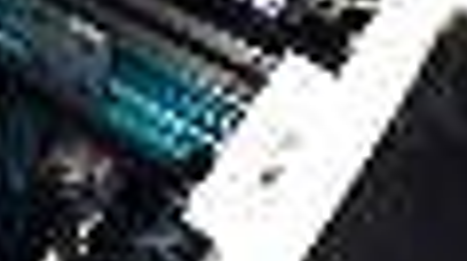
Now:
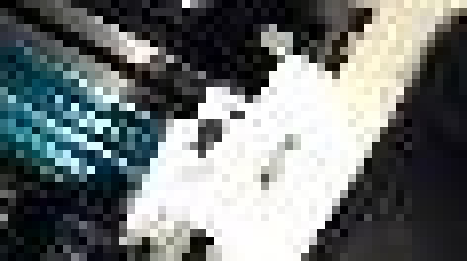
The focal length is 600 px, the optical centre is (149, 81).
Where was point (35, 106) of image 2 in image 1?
[148, 98]
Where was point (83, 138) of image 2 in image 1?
[186, 124]
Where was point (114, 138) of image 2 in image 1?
[211, 124]
